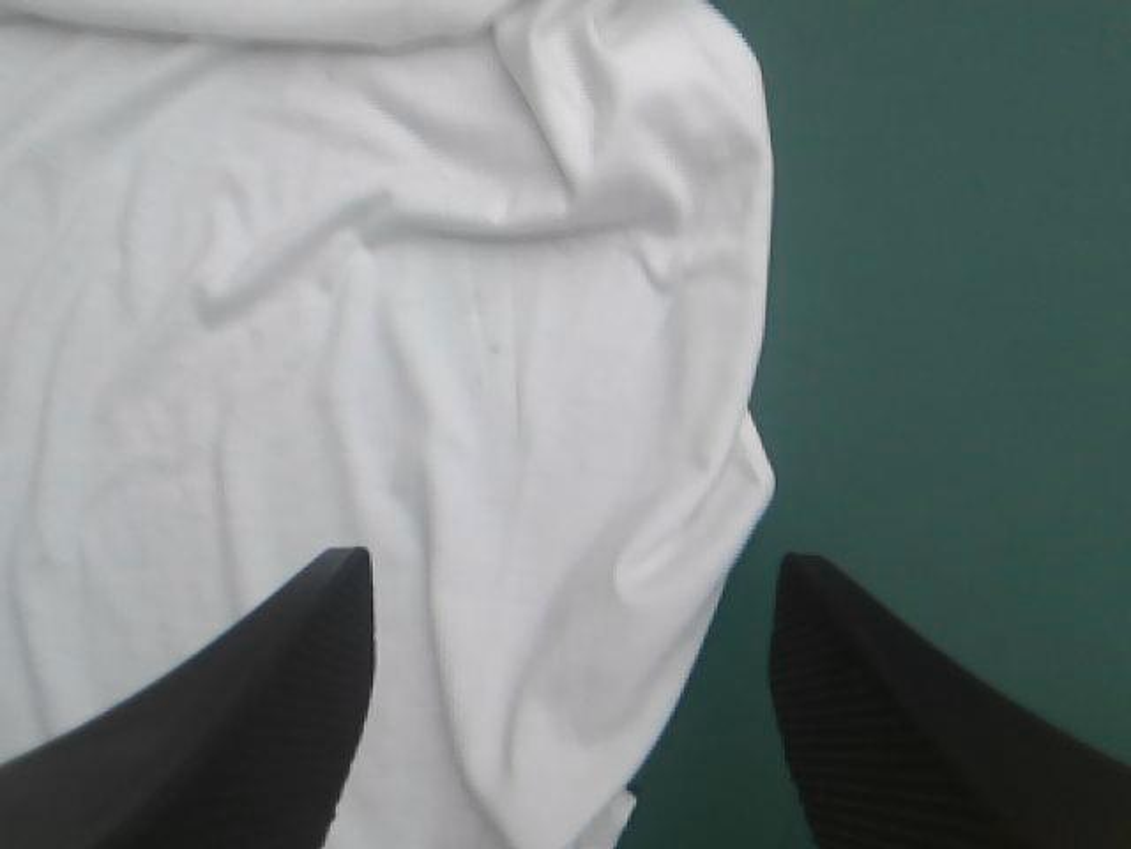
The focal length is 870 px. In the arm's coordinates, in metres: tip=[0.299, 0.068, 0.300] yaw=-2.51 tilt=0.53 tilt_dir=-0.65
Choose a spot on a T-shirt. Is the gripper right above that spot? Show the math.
T-shirt: pixel (354, 354)
Where the gripper would land: (657, 548)
Gap right in the image ≈ -0.126 m
Gap up in the image ≈ 0.076 m
Image right, in the arm's axes = (cos(yaw), sin(yaw)) = (cos(-2.51), sin(-2.51)) = (-0.807, -0.590)
Image up, in the arm's axes = (-sin(yaw), cos(yaw)) = (0.590, -0.807)
Move = gap right * image right + gap up * image up = -0.126 * (-0.807, -0.590) + 0.076 * (0.590, -0.807) = (0.147, 0.013) m
Goal = tip + move = (0.299, 0.068) + (0.147, 0.013) = (0.446, 0.081) m
Distance to move = sqrt(0.147^2 + 0.013^2) = 0.148 m
Lined up (within 0.02 m)? 0.148 >= 0.02, so no
